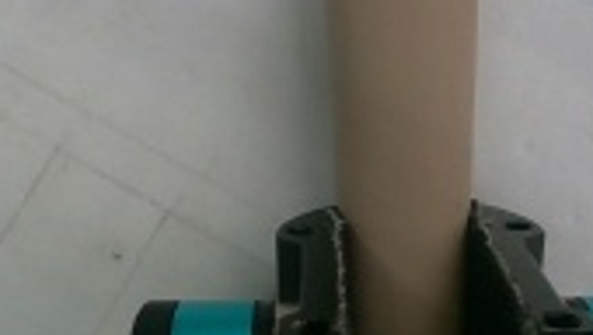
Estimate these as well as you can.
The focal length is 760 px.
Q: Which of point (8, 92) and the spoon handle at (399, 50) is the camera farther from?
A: Point (8, 92) is more distant.
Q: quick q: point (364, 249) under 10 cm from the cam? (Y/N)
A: Y
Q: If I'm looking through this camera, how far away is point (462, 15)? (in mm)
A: About 83 mm.
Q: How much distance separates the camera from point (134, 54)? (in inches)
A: About 4.6 in.
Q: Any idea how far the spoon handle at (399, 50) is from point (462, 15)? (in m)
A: It's about 0.009 m.
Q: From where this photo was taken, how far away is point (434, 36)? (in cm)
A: About 8.1 cm from the camera.
